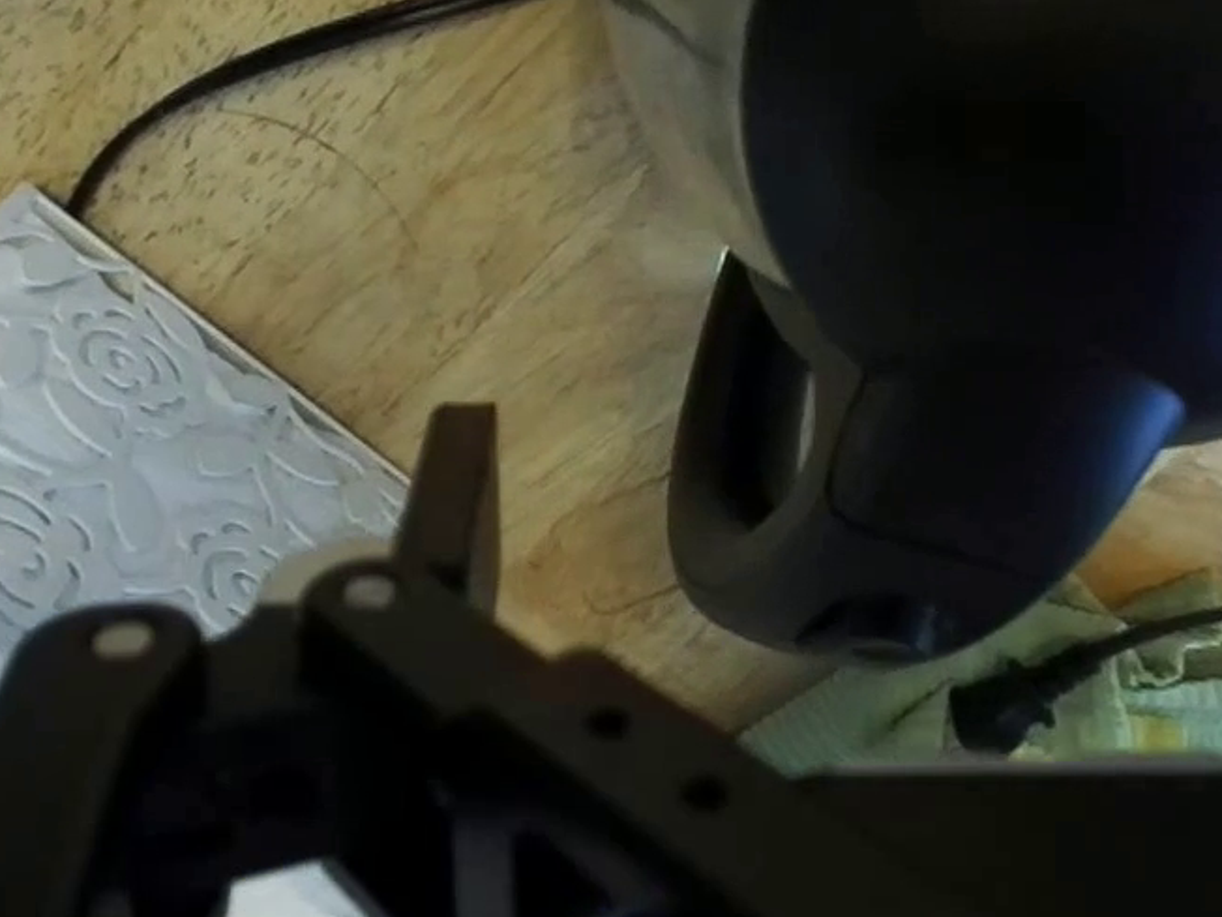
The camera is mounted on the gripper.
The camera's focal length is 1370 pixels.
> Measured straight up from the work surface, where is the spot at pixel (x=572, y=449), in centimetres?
It's 0 centimeters up.
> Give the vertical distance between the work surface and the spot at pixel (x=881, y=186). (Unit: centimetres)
Its height is 20 centimeters.
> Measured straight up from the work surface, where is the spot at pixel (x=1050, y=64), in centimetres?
It's 21 centimeters up.
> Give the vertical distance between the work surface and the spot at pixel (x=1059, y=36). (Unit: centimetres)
Its height is 21 centimeters.
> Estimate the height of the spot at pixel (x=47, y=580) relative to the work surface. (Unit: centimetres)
It's 13 centimeters up.
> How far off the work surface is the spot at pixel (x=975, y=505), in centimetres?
It's 20 centimeters up.
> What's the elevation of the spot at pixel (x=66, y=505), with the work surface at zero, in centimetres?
It's 11 centimeters up.
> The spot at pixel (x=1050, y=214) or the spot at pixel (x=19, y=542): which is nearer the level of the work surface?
It's the spot at pixel (x=19, y=542).
